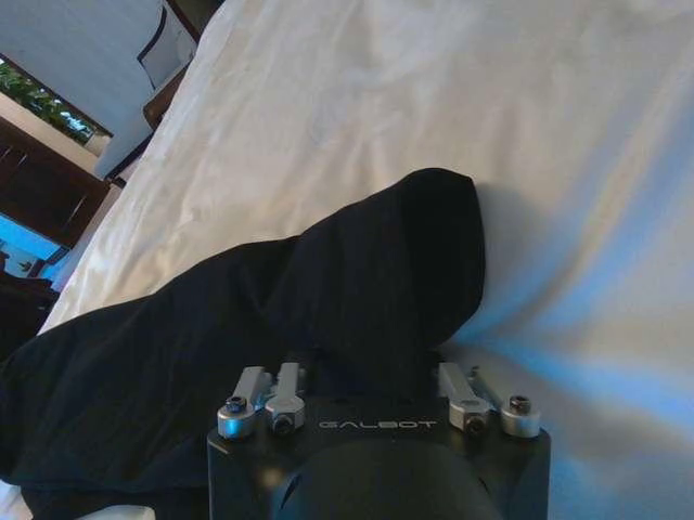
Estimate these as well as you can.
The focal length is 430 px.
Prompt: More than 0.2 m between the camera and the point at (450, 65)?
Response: Yes.

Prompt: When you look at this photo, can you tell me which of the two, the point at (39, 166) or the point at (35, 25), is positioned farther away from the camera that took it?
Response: The point at (39, 166) sits farther back.

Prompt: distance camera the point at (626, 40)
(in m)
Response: It's 0.214 m away.

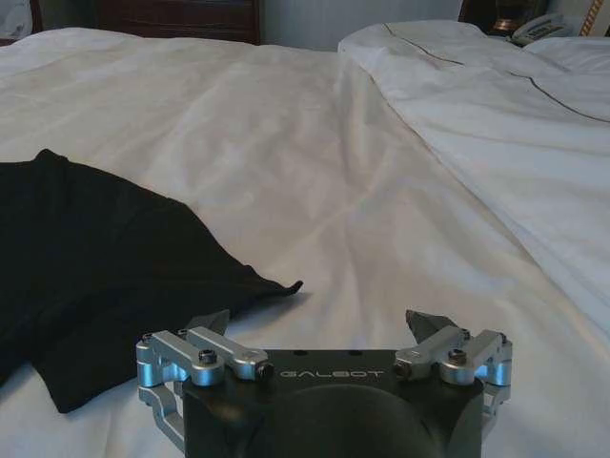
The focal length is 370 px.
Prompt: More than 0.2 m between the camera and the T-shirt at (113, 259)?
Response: Yes.

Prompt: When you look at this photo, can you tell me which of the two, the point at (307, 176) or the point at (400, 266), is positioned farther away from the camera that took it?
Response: The point at (307, 176) sits farther back.

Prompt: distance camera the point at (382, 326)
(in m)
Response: It's 0.272 m away.

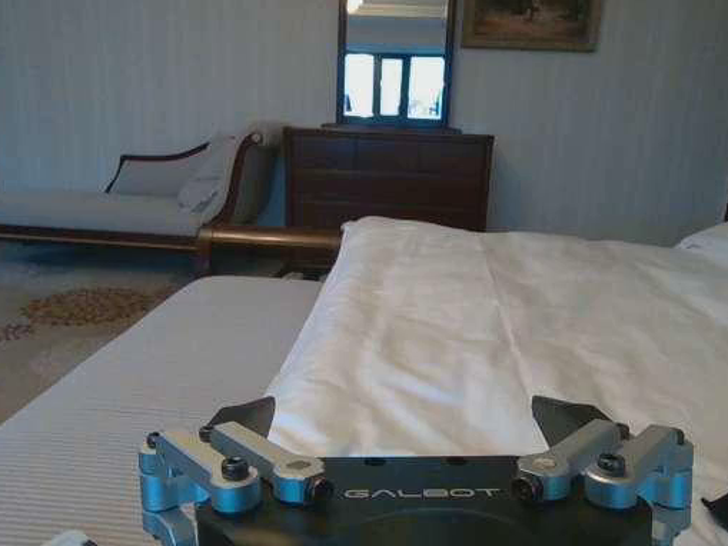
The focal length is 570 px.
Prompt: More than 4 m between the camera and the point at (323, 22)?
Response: No.

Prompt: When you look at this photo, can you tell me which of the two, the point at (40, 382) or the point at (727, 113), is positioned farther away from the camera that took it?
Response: The point at (727, 113) sits farther back.

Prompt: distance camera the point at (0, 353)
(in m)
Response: It's 2.145 m away.

